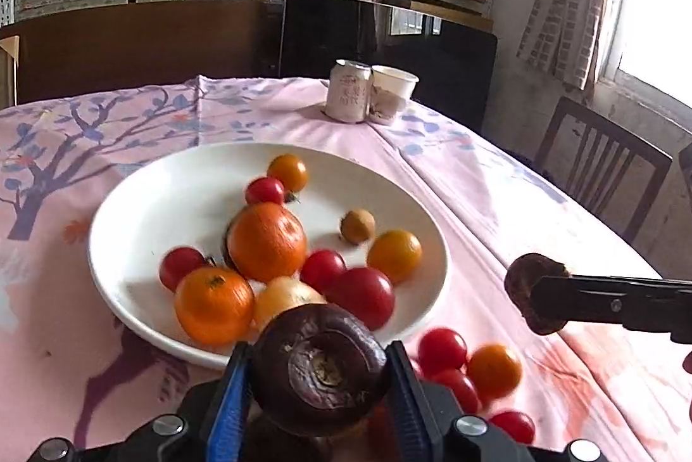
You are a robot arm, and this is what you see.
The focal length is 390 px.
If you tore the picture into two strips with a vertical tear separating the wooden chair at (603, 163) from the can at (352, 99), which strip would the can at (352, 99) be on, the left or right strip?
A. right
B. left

B

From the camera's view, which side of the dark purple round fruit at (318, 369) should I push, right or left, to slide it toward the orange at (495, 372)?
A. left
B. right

A

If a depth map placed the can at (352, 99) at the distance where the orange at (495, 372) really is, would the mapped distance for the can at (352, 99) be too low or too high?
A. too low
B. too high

A

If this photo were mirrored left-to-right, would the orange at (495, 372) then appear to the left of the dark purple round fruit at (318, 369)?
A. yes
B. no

A

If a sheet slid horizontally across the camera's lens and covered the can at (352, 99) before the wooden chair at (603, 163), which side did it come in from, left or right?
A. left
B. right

A

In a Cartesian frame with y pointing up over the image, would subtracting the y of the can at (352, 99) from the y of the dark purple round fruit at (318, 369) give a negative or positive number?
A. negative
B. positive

A

